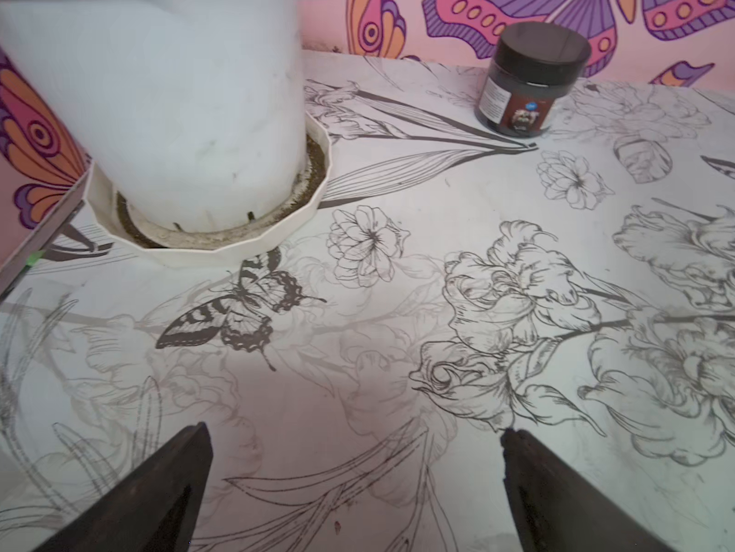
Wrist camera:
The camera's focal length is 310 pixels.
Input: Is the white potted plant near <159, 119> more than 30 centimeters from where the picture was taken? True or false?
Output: false
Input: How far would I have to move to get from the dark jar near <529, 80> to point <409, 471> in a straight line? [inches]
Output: I get 10.6 inches.
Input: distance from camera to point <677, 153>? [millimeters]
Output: About 279 millimeters from the camera.
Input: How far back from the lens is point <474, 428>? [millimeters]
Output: Looks like 152 millimeters.
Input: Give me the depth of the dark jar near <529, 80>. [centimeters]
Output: Approximately 24.2 centimeters.
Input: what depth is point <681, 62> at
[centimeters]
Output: I'd say 34.9 centimeters.
